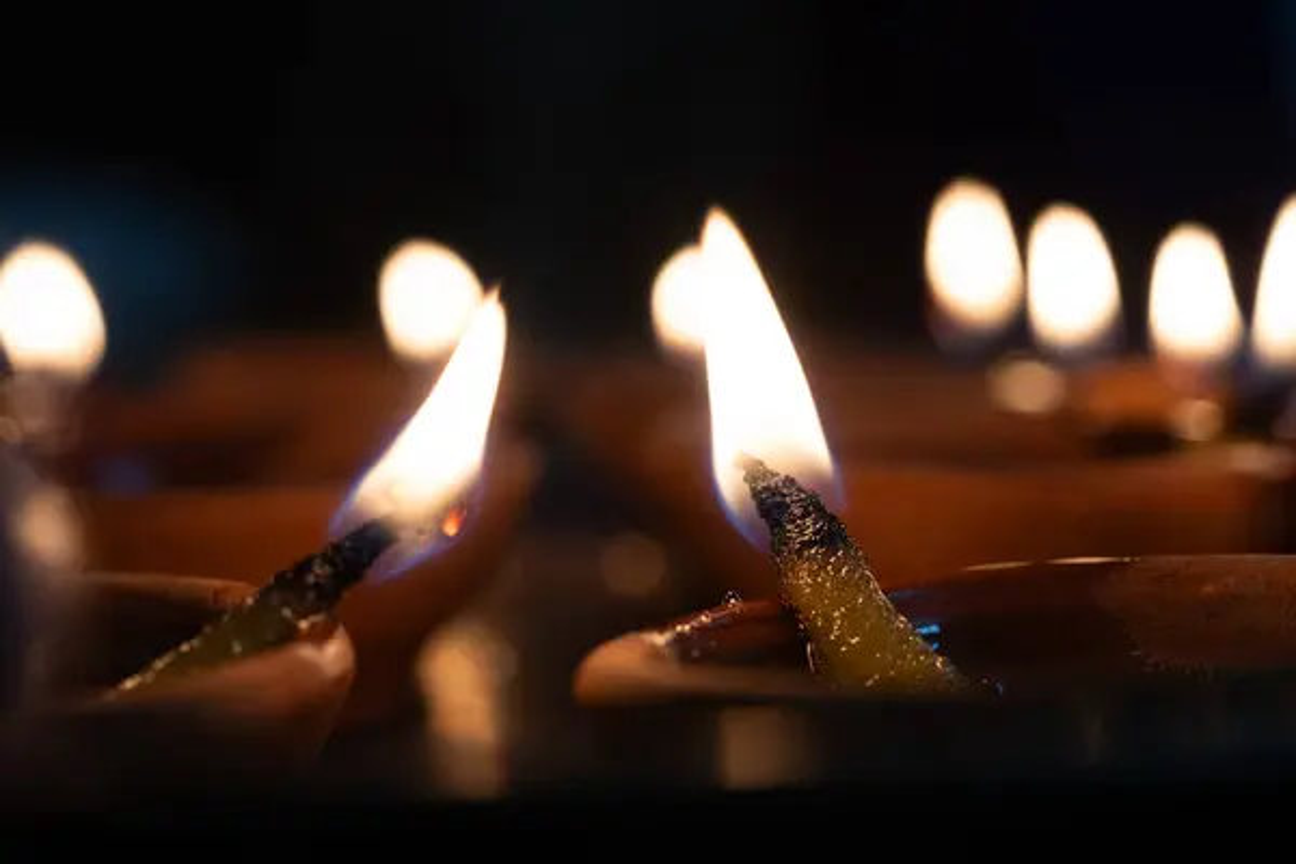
Which one is farther, camera-wise: the clay diya lamp at (925,482) or the white flame core at (754,379)?
The clay diya lamp
What's your best estimate of how long the clay diya lamp at (925,482) is? A rough figure will do. Say it as you would aloud.
Seven centimetres
The white flame core at (754,379) and the clay diya lamp at (925,482): distance? A rough figure will do. Say it as you would aloud.
Five centimetres
